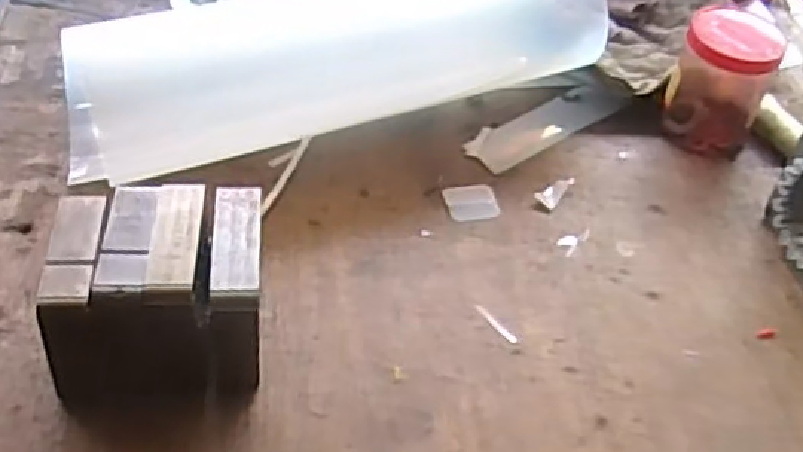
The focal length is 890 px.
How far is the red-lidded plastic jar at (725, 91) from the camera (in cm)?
59.5
